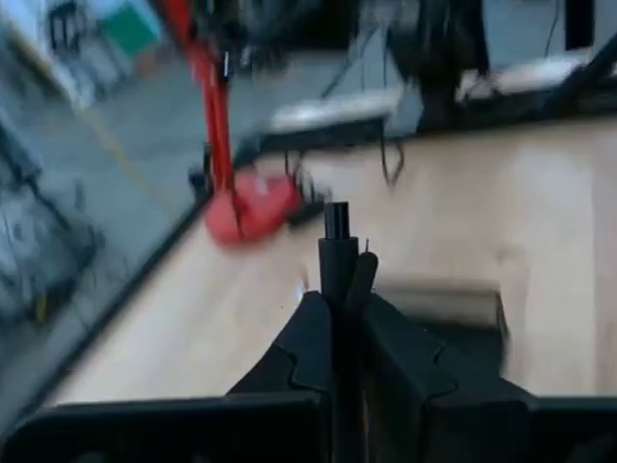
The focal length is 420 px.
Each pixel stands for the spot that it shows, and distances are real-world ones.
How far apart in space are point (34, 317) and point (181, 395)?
7.966 feet

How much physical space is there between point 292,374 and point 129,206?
322.2 centimetres

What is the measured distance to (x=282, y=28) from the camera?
0.289 m

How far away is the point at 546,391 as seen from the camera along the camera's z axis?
284 millimetres

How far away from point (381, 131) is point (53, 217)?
277.1cm

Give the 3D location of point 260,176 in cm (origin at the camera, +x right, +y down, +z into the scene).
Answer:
(-7.3, -8.2, 62.9)

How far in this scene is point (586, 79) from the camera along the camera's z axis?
1.472 ft

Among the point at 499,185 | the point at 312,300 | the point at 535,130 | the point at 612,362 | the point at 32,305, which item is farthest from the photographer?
the point at 32,305

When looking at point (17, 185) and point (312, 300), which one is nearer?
point (312, 300)

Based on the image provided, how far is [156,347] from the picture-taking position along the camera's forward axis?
1.564 feet

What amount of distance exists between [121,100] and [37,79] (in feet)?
3.396

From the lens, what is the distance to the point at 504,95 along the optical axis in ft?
1.782

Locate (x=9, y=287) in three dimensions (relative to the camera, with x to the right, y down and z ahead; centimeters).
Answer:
(-175.0, 32.7, 240.3)

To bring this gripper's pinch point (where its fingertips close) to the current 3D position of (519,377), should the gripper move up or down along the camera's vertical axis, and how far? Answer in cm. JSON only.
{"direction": "down", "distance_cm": 8.5}

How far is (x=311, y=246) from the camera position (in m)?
0.503

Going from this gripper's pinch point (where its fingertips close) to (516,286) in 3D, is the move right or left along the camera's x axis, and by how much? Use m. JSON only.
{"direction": "right", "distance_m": 0.168}

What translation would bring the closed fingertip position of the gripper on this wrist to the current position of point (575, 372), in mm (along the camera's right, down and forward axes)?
(176, 77, 177)

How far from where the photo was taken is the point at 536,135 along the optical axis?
49.2 centimetres

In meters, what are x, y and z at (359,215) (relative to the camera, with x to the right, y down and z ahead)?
(0.062, -0.020, 0.511)

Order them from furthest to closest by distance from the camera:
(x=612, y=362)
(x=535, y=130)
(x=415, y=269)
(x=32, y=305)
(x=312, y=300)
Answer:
(x=32, y=305), (x=535, y=130), (x=415, y=269), (x=612, y=362), (x=312, y=300)

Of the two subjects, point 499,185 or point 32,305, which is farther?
point 32,305

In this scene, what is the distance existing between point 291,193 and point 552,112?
331 millimetres

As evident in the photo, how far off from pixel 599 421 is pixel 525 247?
38.7 cm

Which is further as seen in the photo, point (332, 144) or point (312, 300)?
point (332, 144)

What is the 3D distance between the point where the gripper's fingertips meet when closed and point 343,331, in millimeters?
14

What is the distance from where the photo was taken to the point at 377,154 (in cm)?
59.9

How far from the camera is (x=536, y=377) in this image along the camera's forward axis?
0.961ft
